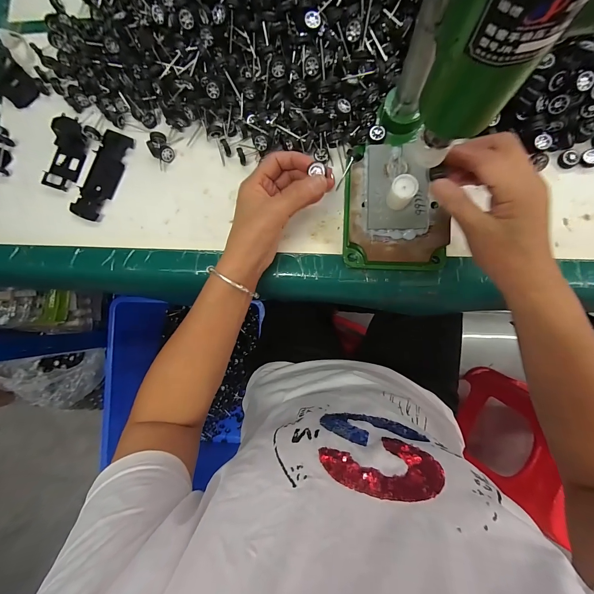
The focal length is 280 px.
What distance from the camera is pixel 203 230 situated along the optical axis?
371mm

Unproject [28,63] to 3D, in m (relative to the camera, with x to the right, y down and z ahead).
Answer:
(-0.385, -0.335, 0.403)

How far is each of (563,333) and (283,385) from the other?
33.3 centimetres

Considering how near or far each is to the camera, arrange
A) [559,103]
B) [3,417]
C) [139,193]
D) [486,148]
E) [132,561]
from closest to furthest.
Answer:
[132,561]
[486,148]
[559,103]
[139,193]
[3,417]

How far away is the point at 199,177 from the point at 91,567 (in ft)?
1.25

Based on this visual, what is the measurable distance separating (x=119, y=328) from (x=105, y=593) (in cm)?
85.9

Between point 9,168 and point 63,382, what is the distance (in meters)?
0.82

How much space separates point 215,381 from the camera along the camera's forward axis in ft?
1.08

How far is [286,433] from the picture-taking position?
0.875 feet

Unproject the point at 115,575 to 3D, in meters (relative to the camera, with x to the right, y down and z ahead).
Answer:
(-0.107, 0.164, 0.166)

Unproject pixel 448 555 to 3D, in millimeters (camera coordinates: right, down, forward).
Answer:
(91, 155, 169)

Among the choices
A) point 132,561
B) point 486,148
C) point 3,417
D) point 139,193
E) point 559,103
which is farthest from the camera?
point 3,417

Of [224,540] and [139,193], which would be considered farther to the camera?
[139,193]

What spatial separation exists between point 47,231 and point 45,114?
0.17 meters

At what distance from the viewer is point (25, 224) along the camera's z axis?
1.281 ft

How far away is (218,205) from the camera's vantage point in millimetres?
369

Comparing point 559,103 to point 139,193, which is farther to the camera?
point 139,193

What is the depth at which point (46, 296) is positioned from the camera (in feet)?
2.29

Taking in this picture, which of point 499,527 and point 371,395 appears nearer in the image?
point 499,527

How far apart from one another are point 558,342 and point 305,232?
0.27 metres

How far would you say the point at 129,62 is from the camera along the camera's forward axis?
36.7cm

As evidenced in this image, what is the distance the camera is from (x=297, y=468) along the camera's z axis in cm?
22.2

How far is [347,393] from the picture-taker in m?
0.38
